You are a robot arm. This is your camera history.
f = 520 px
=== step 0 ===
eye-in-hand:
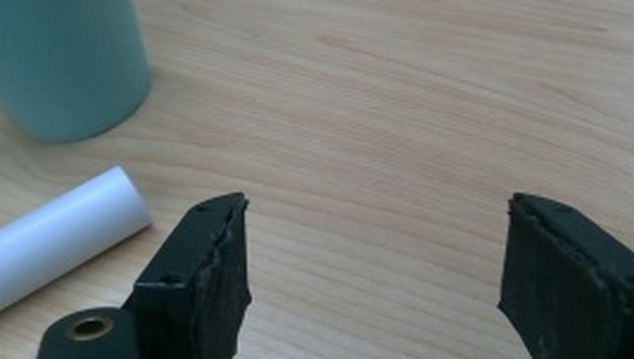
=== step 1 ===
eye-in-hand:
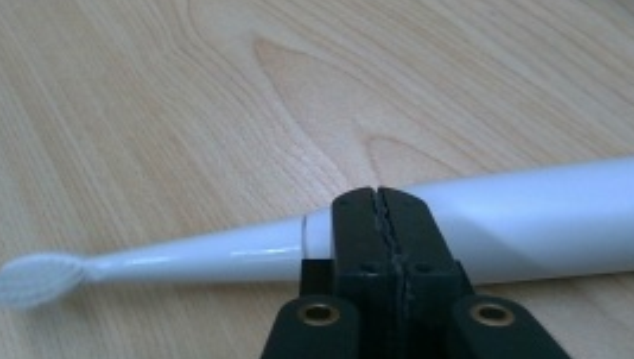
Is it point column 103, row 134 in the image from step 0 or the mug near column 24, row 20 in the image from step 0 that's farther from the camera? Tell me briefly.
Looks like point column 103, row 134 in the image from step 0.
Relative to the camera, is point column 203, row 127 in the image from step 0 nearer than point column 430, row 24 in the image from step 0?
Yes.
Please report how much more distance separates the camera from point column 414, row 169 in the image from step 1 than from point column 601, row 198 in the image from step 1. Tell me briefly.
I'd say 35 millimeters.
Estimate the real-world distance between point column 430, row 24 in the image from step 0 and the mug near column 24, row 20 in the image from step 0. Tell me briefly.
About 194 millimeters.
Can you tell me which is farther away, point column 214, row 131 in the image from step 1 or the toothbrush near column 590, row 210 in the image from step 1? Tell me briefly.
Point column 214, row 131 in the image from step 1 is farther.
